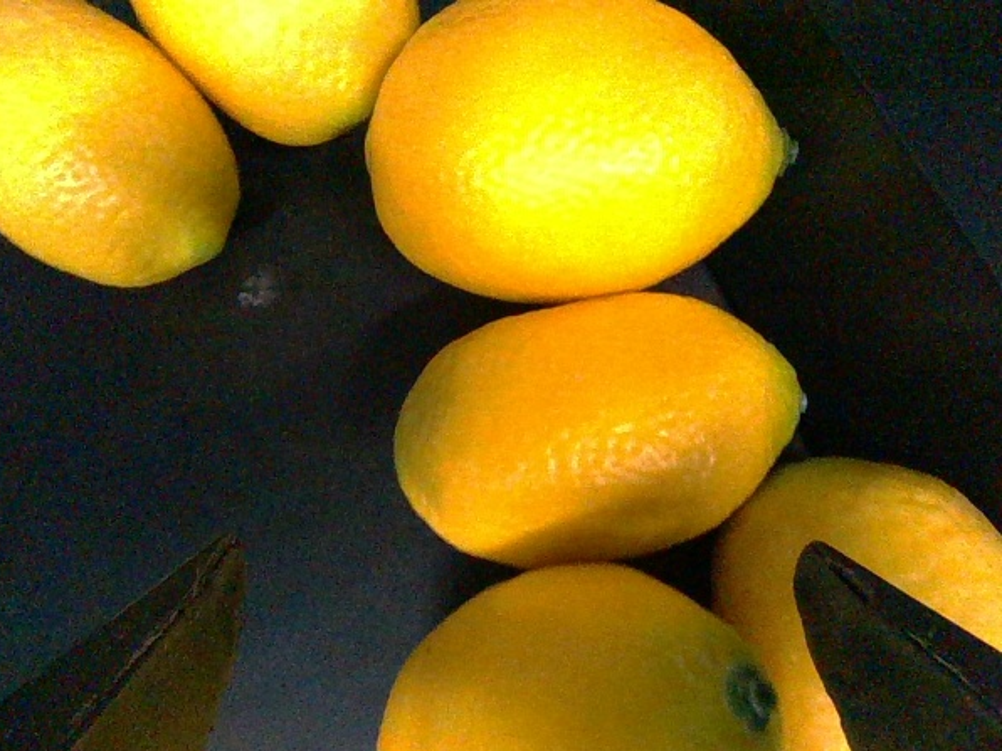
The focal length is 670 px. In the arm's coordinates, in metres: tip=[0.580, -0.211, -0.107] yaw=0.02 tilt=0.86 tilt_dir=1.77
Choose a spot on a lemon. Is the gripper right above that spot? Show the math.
Lemon: at (572, 699)
Spot straight below the gripper: (529, 571)
Gap right in the picture ≈ 0.008 m
Gap up in the picture ≈ -0.019 m
Picture right, in the arm's axes = (cos(yaw), sin(yaw)) = (cos(0.02), sin(0.02)) = (1.000, 0.020)
Picture up, in the arm's axes = (-sin(yaw), cos(yaw)) = (-0.020, 1.000)
Move = gap right · picture right + gap up · picture up = 0.008 · (1.000, 0.020) + (-0.019) · (-0.020, 1.000) = (0.008, -0.019) m
New position = tip + move = (0.580, -0.211) + (0.008, -0.019) = (0.588, -0.230) m
Distance to move = √(0.008² + (-0.019)²) = 0.021 m
Lined up (within 0.02 m)? 0.021 ≥ 0.02, so no
